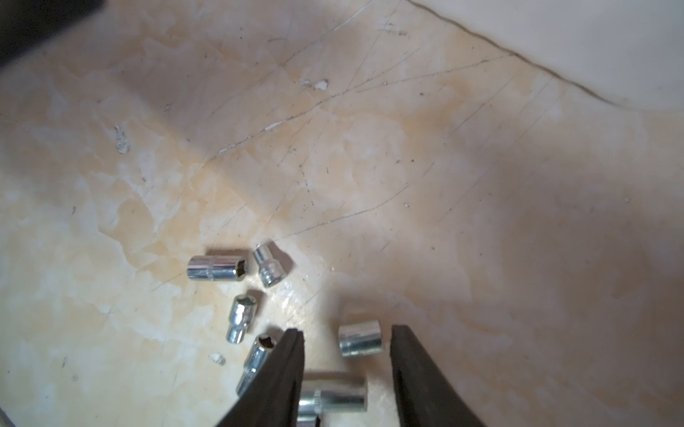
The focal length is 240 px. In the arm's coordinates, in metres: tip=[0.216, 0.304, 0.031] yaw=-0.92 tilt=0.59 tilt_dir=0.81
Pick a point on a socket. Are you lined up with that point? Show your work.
Socket: at (361, 338)
Where the gripper would land: (347, 333)
Gap right in the picture ≈ 0.005 m
Gap up in the picture ≈ -0.001 m
Picture right, in the arm's axes = (cos(yaw), sin(yaw)) = (cos(-0.92), sin(-0.92)) = (0.606, -0.796)
Picture up, in the arm's axes = (-sin(yaw), cos(yaw)) = (0.796, 0.606)
Move = gap right × picture right + gap up × picture up = 0.005 × (0.606, -0.796) + (-0.001) × (0.796, 0.606) = (0.002, -0.005) m
Goal = tip + move = (0.216, 0.304) + (0.002, -0.005) = (0.218, 0.299) m
Length of the move = √(0.002² + (-0.005)²) = 0.005 m
Lined up (within 0.02 m)? 0.005 < 0.02, so yes
